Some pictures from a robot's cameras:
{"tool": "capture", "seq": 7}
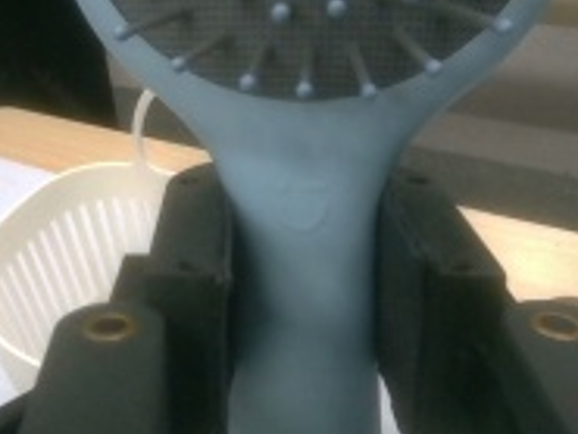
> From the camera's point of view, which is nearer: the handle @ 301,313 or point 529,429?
point 529,429
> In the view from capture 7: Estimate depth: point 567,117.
190.8 centimeters or so.
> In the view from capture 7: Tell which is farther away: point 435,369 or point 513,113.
Looks like point 513,113.
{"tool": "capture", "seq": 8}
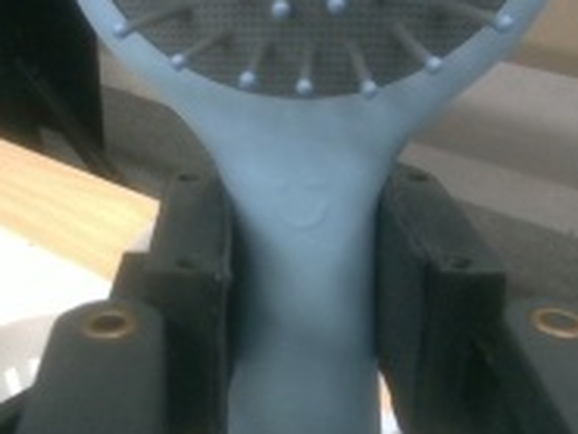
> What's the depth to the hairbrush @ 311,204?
That's 9.0 centimeters.
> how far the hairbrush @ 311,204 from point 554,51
Close to 159.5 centimeters.
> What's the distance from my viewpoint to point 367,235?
9.3 centimeters, roughly.
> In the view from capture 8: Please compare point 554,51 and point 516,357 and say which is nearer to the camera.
Point 516,357 is the nearer one.
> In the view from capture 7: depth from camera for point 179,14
Close to 8.3 centimeters.
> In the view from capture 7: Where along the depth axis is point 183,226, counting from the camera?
Roughly 8.5 centimeters.
